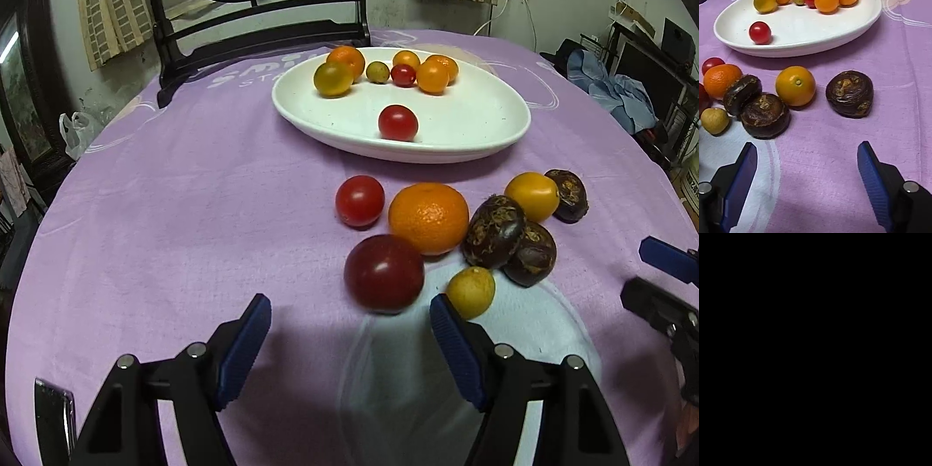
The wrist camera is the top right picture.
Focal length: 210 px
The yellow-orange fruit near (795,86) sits 0.182 metres from the camera.
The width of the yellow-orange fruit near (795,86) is 0.038 metres.
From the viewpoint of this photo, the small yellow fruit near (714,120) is 0.181 metres away.
